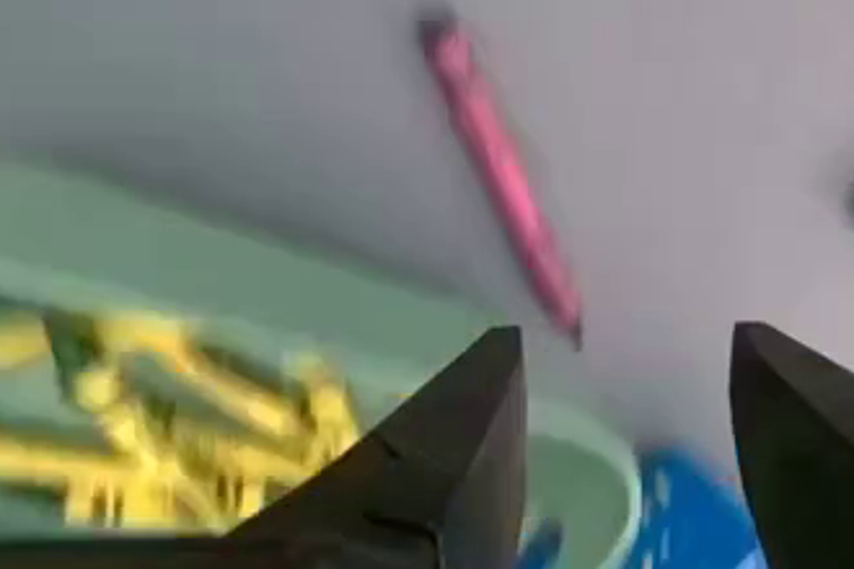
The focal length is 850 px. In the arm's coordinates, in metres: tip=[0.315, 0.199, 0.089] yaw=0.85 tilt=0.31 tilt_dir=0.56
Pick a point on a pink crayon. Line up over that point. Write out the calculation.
Pink crayon: pixel (448, 45)
Where the gripper would land: (479, 150)
Error right in the image ~ -0.006 m
Error up in the image ~ 0.024 m
Image right, in the arm's axes = (cos(yaw), sin(yaw)) = (cos(0.85), sin(0.85)) = (0.660, 0.751)
Image up, in the arm's axes = (-sin(yaw), cos(yaw)) = (-0.751, 0.660)
Move = error right * image right + error up * image up = -0.006 * (0.660, 0.751) + 0.024 * (-0.751, 0.660) = (-0.022, 0.011) m
Target = tip + move = (0.315, 0.199) + (-0.022, 0.011) = (0.293, 0.210) m
Distance to move = sqrt((-0.022)**2 + 0.011**2) = 0.025 m
Lined up already (within 0.02 m)? 0.025 >= 0.02, so no
